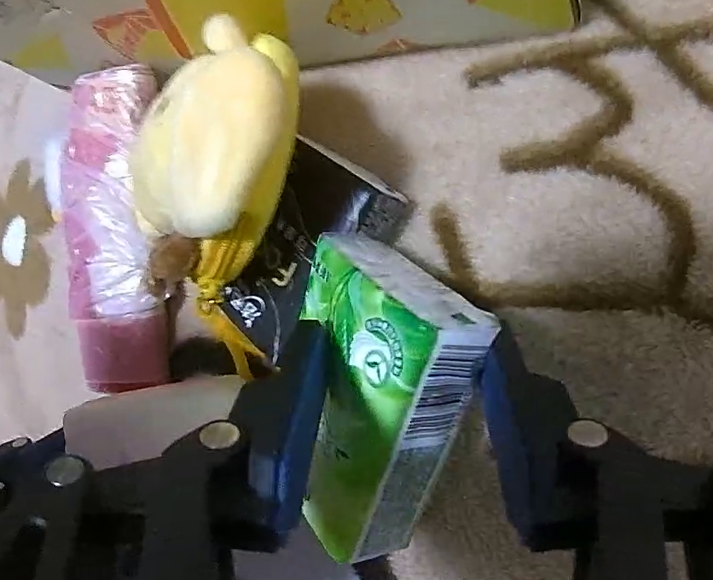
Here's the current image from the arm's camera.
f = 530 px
- Which object has the greater depth, the light green tissue pack at pixel [397, 395] or the surface at [76, 133]?
- The surface at [76, 133].
- Next: the surface at [406, 194] or the surface at [696, 171], which is closer to the camera?
- The surface at [696, 171].
- Which of the surface at [133, 89] or the surface at [417, 511] is the shorter distance from the camera?
- The surface at [417, 511].
- Compute the norm of the vector from the surface at [417, 511] to the light green tissue pack at pixel [397, 395]. Roughly is fine. Write numbers in words.
- Thirty-nine millimetres.
- From the camera, how far is the surface at [699, 153]? Roughly is fine. Write numbers in words.
- One hundred nineteen millimetres.
